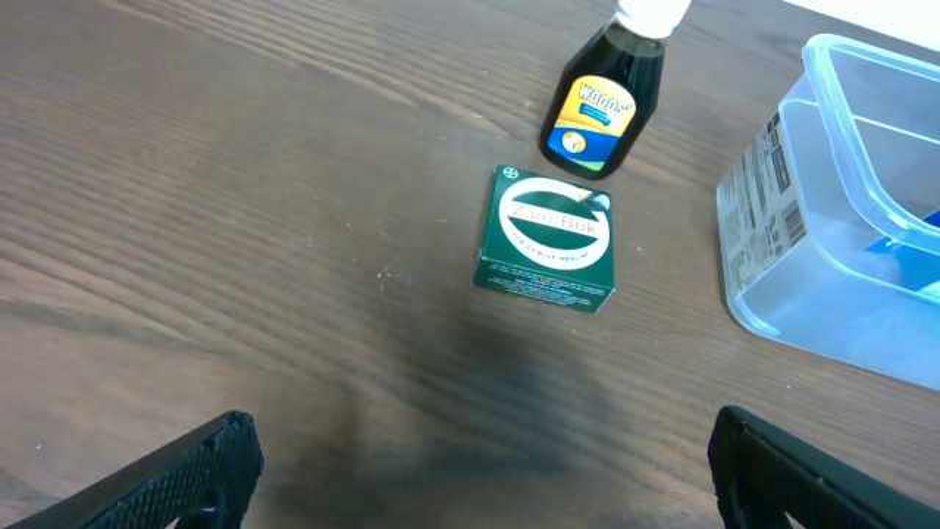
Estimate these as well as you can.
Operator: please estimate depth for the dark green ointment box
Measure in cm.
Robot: 22.4cm.
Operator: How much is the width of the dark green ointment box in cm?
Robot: 6.3cm.
